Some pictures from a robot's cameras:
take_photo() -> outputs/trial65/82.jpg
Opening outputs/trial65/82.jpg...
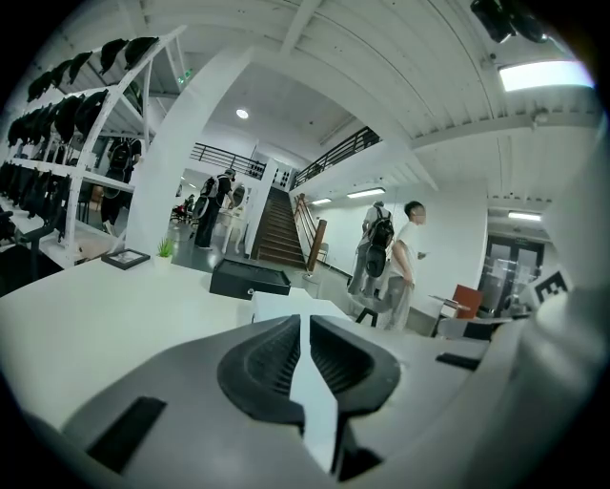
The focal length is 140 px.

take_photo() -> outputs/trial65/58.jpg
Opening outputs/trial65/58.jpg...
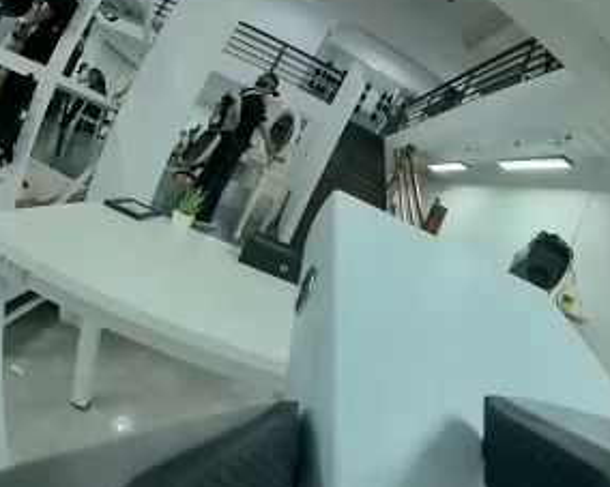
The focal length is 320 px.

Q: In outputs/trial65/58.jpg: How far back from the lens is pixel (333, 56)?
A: Approx. 23 feet
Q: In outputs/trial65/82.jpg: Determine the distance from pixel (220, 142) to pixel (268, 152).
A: Approx. 8 feet
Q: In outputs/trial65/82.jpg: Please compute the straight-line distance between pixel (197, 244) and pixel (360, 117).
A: Approx. 12 feet
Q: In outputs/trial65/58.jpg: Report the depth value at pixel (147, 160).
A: Approx. 5 feet
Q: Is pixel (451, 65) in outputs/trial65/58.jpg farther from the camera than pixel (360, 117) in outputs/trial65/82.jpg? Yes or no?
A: Yes
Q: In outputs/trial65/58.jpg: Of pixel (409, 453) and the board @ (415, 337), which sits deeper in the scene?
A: The board @ (415, 337)
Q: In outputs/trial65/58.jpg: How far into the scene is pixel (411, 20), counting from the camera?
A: Approx. 21 feet
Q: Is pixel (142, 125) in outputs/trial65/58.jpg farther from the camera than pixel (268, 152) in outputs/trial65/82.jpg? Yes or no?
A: No
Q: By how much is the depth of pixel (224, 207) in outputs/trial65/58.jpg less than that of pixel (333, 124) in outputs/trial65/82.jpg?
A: 4 feet
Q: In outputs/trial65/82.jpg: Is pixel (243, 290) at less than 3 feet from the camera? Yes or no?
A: Yes
